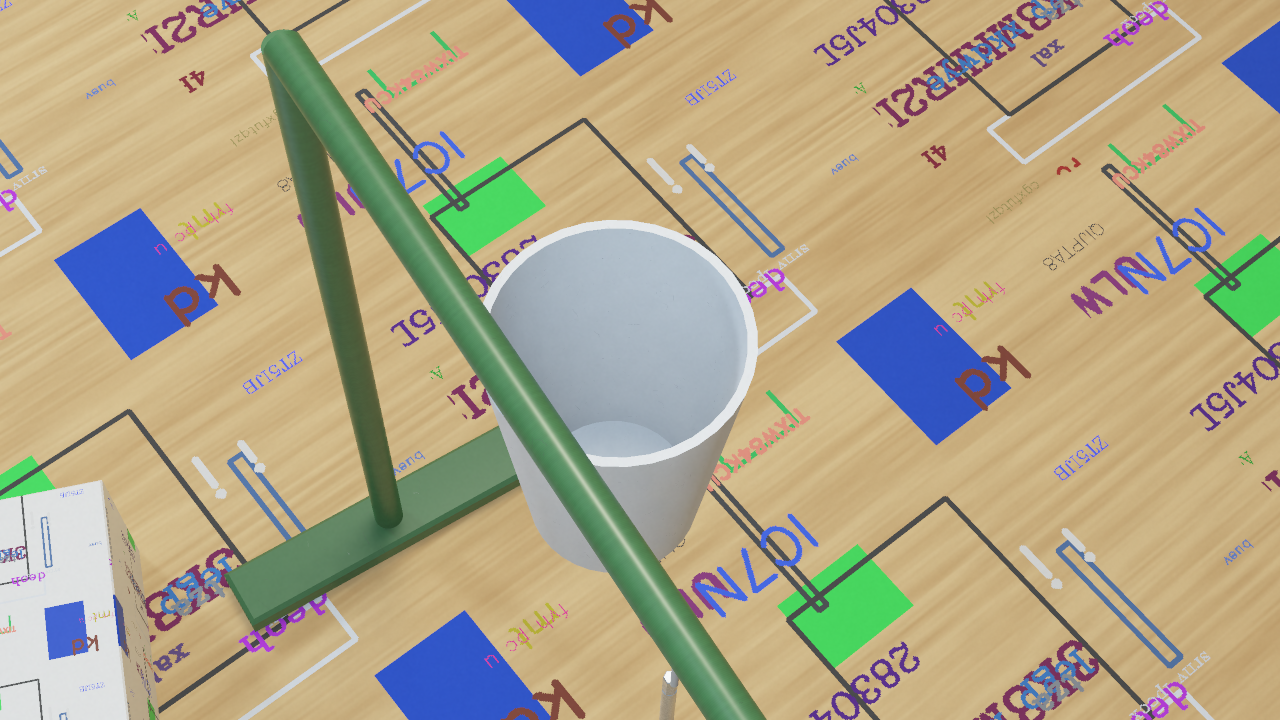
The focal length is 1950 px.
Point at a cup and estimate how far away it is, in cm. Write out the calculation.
Pixel: (628, 369)
Endpoints: (566, 228), (720, 453)
Span in pixels = √((720 - 566)² + (453 - 228)²) = 273 px
True span ≈ 8.3 cm
Depth = focal length × true span / span in pixels = 1950 × 8.3 / 273 = 59.3 cm
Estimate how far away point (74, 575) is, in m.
0.837
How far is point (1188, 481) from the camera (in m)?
0.960
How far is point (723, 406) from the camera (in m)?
0.611
